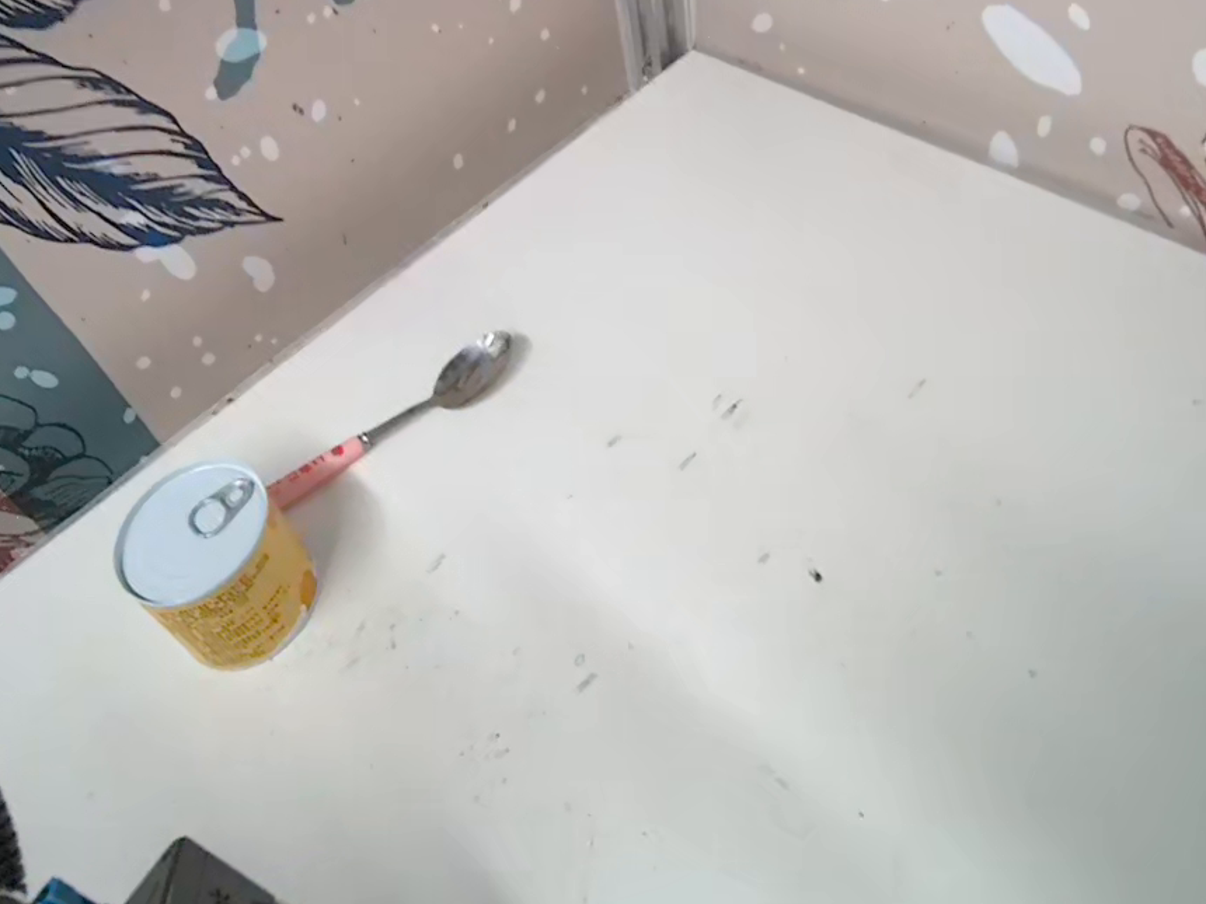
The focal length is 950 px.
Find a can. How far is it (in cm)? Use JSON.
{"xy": [211, 557], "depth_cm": 42.3}
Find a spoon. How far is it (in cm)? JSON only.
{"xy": [471, 370], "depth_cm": 52.7}
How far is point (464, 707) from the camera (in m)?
0.417
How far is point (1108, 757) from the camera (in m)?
0.347
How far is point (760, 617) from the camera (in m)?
0.411
